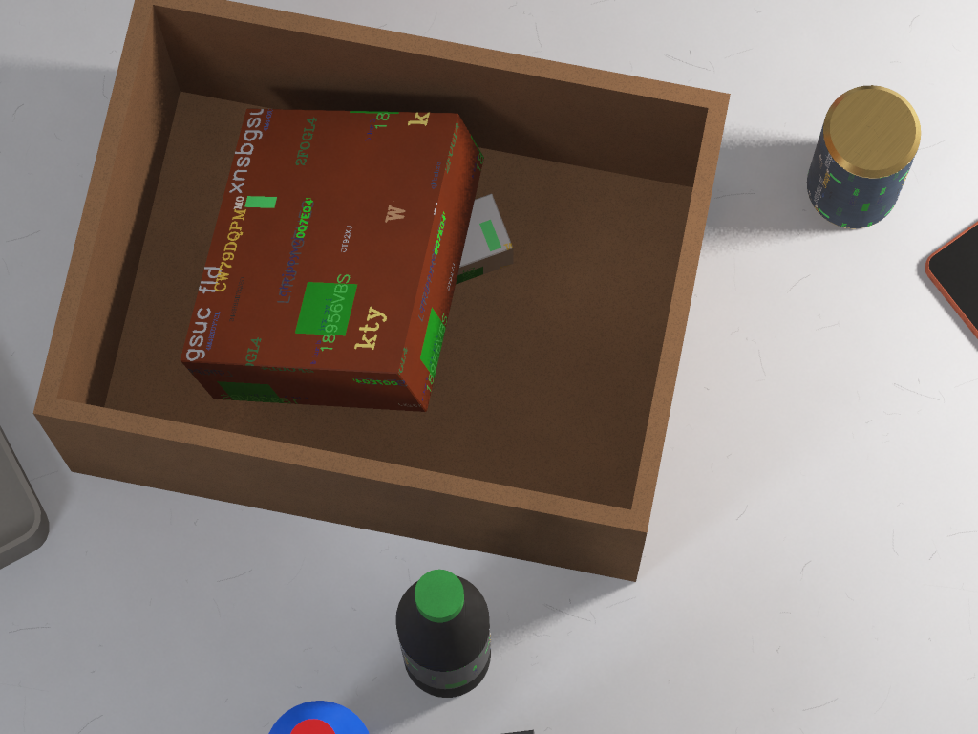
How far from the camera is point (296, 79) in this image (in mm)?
2043

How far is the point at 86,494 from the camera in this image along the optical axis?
2.045m

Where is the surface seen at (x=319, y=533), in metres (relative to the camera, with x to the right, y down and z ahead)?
(-0.117, 0.115, 2.037)

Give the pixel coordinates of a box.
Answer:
(334, 258)

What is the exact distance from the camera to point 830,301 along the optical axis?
2077 mm

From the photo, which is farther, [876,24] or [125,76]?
[876,24]

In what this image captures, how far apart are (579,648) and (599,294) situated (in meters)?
0.252

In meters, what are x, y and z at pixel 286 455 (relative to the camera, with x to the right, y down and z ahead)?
(-0.129, 0.056, 1.877)

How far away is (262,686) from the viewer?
6.595 feet

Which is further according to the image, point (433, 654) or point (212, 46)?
point (212, 46)

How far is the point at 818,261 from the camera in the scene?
208.4cm

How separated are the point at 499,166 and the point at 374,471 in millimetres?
319

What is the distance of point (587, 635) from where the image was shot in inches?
79.44

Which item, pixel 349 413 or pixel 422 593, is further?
pixel 349 413

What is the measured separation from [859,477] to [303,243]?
16.51 inches

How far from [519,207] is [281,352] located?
0.241 meters

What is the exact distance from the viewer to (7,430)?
2.057 m

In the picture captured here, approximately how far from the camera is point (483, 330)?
2.070 m
